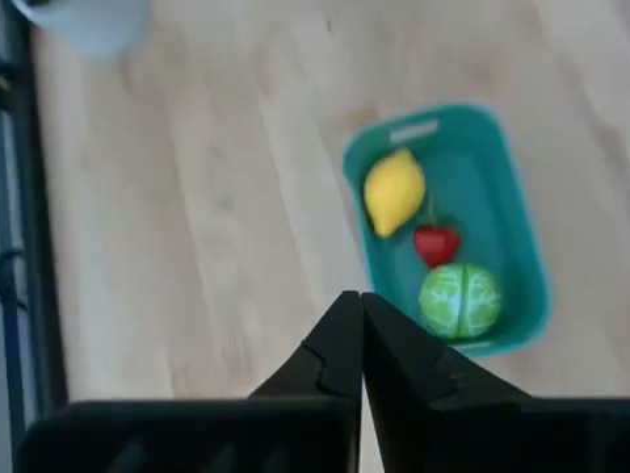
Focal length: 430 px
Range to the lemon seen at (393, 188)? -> 0.287 meters
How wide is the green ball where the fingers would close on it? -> 0.048 meters
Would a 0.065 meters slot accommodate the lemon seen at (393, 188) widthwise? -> yep
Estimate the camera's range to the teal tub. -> 0.296 meters
